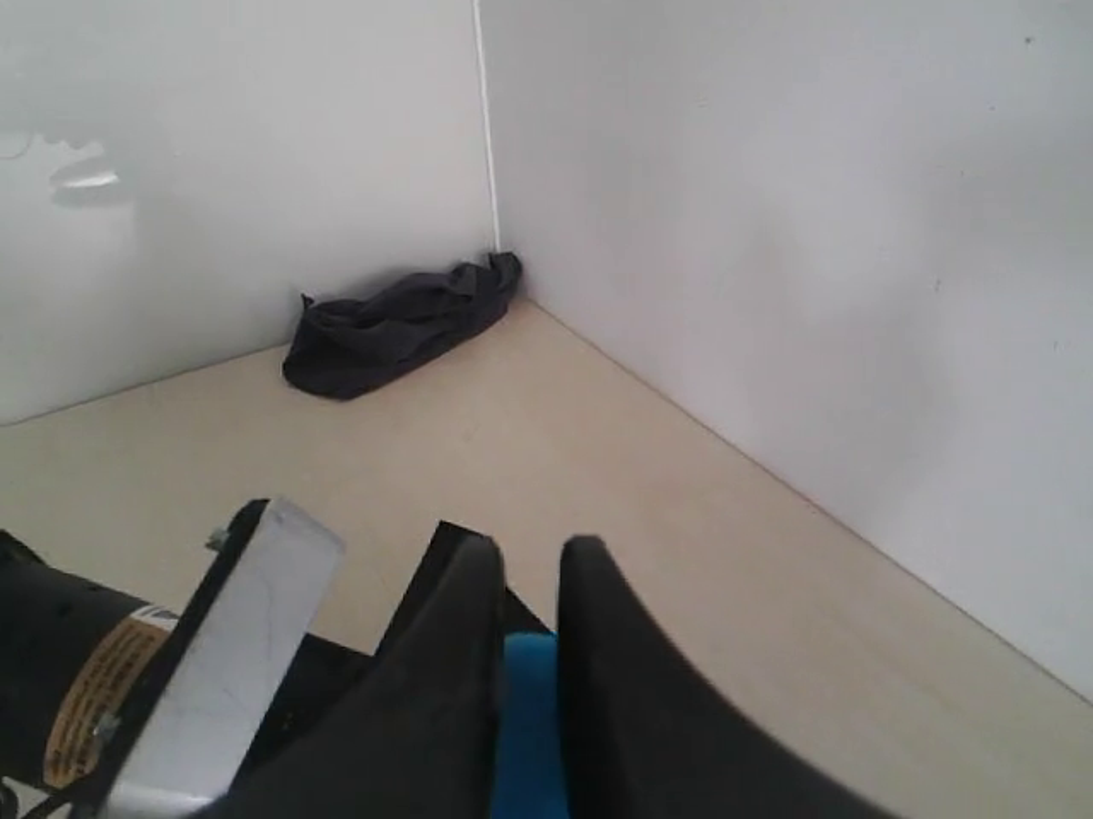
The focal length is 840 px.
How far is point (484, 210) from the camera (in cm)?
88.6
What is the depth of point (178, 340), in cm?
76.2
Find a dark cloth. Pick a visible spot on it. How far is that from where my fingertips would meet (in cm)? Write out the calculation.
Where the fingertips would meet: at (540, 598), depth ~ 12.0 cm
Dark cloth: at (402, 323), depth ~ 76.6 cm
Ahead = object depth - fingertip depth = 76.6 - 12.0 = 64.6 cm
Right of the fingertips ~ -12.9 cm
Down from the fingertips ~ -7.9 cm
Straight-line distance = sqrt(ahead**2 + right**2 + down**2) = sqrt(64.6**2 + (-12.9)**2 + (-7.9)**2) = 66.3 cm
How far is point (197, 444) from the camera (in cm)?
68.0
